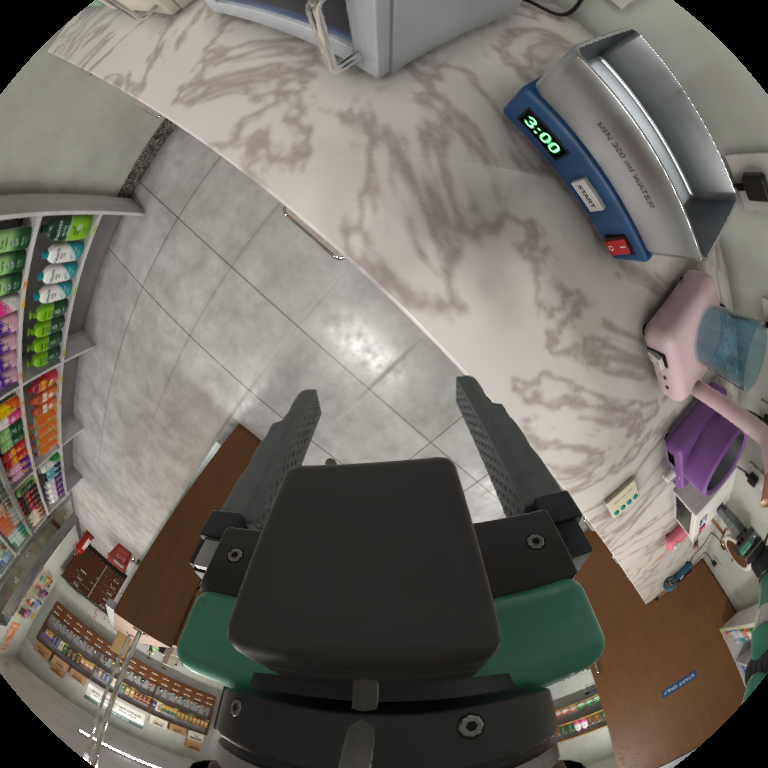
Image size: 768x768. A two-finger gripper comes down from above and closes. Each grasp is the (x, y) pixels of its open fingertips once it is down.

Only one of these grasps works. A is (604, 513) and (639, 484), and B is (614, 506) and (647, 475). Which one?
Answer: A

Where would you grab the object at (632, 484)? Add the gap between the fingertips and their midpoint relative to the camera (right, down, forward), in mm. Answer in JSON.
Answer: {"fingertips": [[602, 508], [638, 481]], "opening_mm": 90, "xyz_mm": [437, 205, 380]}

